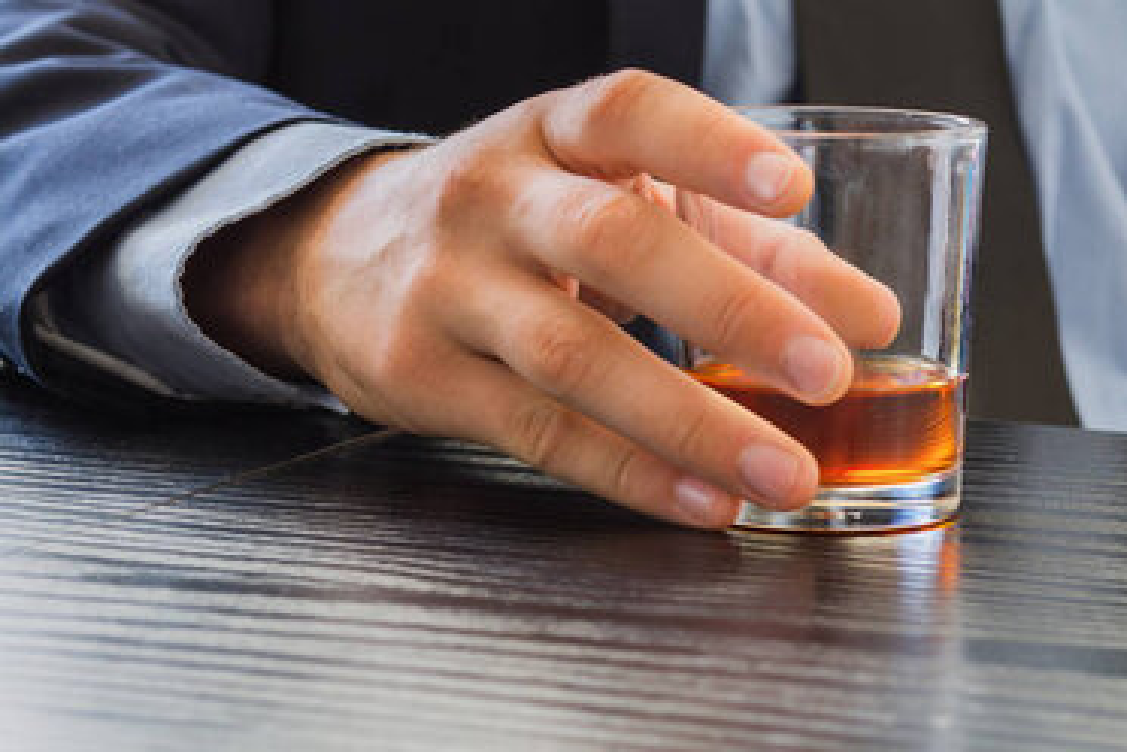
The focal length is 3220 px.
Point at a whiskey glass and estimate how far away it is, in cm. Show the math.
Pixel: (931, 280)
Endpoints: (864, 532), (895, 110)
Size in pixels = sqrt((895 - 864)^2 + (532 - 110)^2) = 423 px
Real size ≈ 8.1 cm
Depth = focal length * real size / size in pixels = 3220 * 8.1 / 423 = 61.7 cm
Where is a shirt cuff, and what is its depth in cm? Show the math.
Pixel: (156, 259)
Endpoints: (92, 368), (349, 125)
Size in pixels = sqrt((349 - 92)^2 + (368 - 125)^2) = 354 px
Real size ≈ 8.1 cm
Depth = focal length * real size / size in pixels = 3220 * 8.1 / 354 = 73.7 cm
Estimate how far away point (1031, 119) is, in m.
1.072
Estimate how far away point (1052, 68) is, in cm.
107.0
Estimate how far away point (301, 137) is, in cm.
74.2
